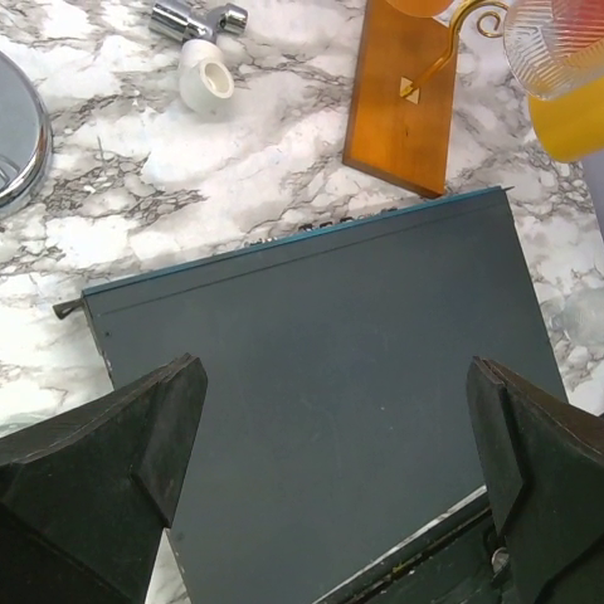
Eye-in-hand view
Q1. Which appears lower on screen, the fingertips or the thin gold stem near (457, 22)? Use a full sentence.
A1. The fingertips are lower in the image.

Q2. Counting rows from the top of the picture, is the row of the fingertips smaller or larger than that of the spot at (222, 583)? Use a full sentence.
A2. The row number is smaller for the fingertips.

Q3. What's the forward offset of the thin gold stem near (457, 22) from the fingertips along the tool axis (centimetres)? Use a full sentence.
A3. The approach-axis offset between the TCP and the thin gold stem near (457, 22) is 40 cm.

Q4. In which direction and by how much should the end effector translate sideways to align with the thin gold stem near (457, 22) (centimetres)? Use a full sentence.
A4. Compared with the fingertips, the thin gold stem near (457, 22) sits off to the side by 10 cm right.

